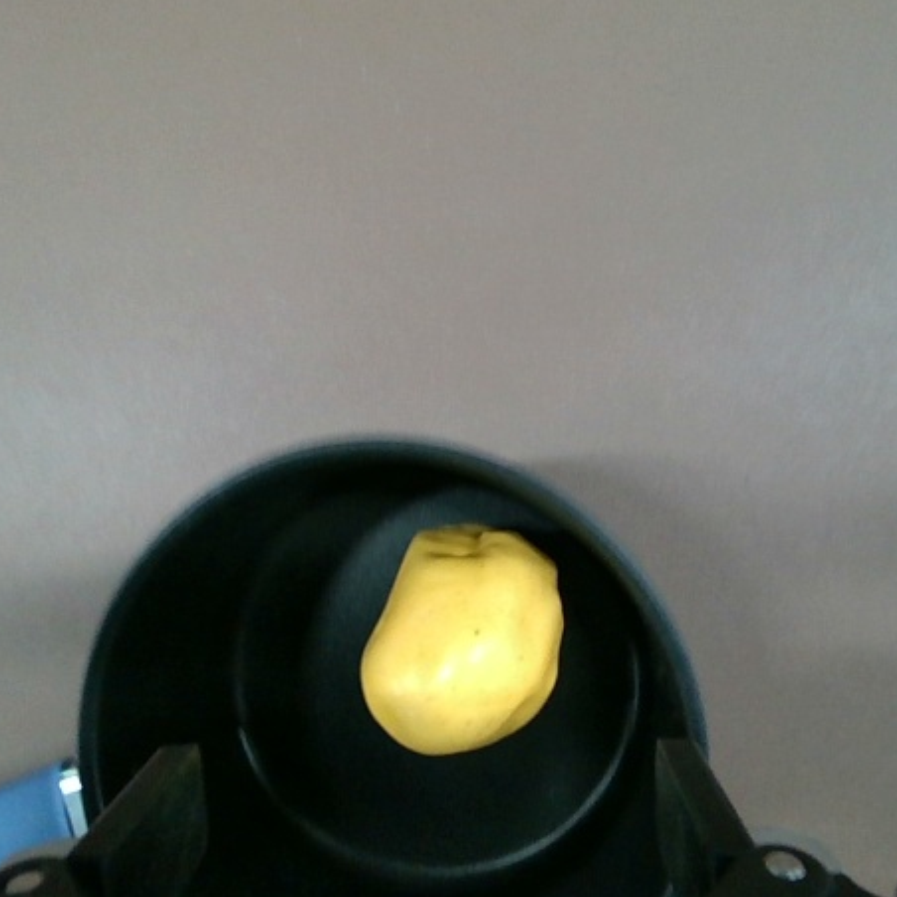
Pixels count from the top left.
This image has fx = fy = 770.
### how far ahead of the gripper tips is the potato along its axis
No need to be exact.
2 inches.

